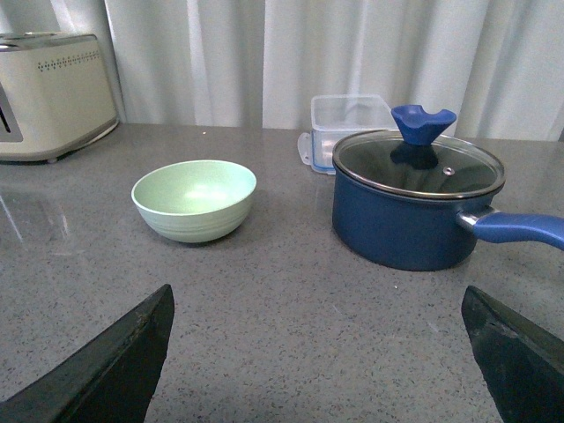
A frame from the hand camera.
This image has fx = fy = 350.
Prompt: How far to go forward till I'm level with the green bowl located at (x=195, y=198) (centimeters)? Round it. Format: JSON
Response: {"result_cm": 32}

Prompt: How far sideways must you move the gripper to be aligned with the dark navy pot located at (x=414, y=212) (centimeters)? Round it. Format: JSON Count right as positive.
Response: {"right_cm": 11}

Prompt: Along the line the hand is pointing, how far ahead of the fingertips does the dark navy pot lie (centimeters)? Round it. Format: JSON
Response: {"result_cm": 19}

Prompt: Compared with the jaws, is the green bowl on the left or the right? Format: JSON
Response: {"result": "left"}

